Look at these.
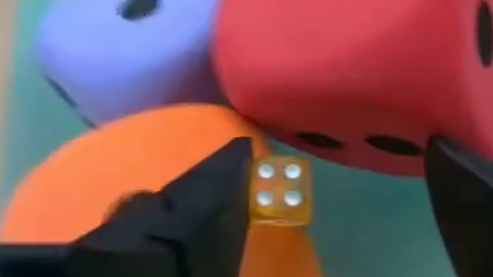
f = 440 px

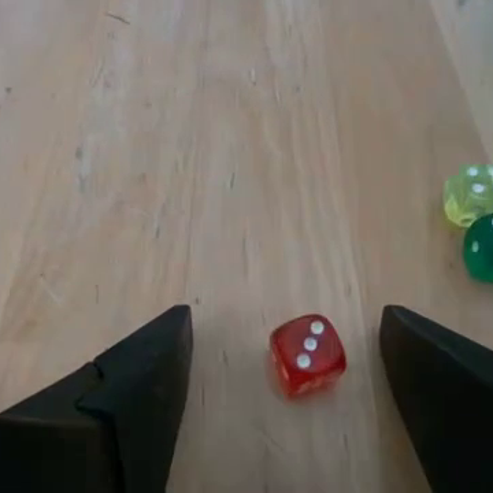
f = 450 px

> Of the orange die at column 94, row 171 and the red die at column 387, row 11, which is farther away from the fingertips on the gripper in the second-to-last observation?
The orange die.
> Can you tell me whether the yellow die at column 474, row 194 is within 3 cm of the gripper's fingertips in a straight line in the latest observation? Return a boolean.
False
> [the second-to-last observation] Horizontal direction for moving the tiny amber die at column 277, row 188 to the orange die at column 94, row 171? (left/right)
Left.
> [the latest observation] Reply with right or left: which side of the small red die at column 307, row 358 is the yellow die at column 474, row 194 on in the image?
Right.
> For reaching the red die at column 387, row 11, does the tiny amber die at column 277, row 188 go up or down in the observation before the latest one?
Up.
